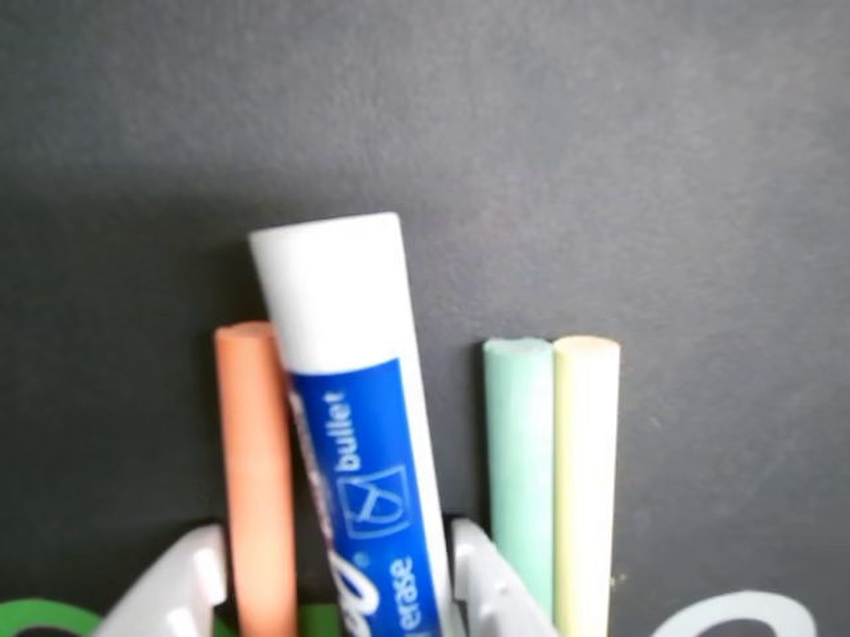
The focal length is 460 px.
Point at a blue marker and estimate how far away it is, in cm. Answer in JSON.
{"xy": [332, 275], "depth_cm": 5.1}
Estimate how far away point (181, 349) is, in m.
0.070
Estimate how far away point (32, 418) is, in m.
0.073
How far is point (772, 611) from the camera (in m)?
0.088
